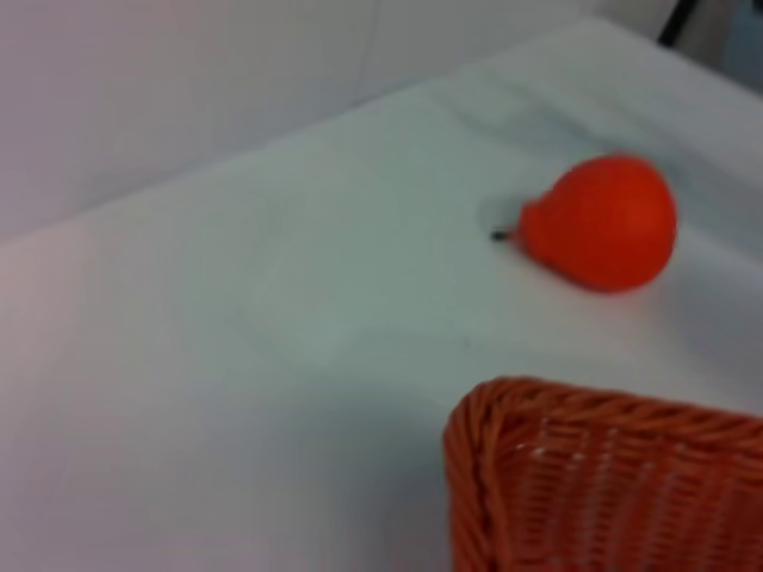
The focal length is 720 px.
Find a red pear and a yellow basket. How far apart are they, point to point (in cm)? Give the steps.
Red pear: at (602, 222), depth ≈ 43.0 cm
Yellow basket: at (596, 489), depth ≈ 30.7 cm
Difference across the image ≈ 13.0 cm
Depth difference = 43.0 - 30.7 = 12.3 cm
Straight-line distance = sqrt(difference across the image^2 + depth difference^2) = sqrt(13.0^2 + 12.3^2) = 17.9 cm
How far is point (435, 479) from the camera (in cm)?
33.5
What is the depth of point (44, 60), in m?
0.32
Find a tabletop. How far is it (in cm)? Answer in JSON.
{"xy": [240, 335], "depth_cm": 37.0}
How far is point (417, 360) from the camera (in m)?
0.39
